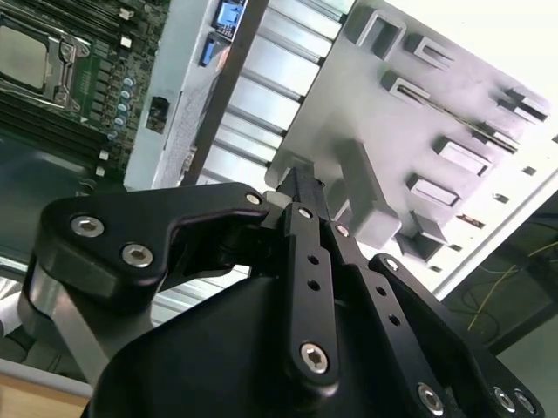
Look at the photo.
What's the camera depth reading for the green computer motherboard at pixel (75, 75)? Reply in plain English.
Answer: 31.6 cm.
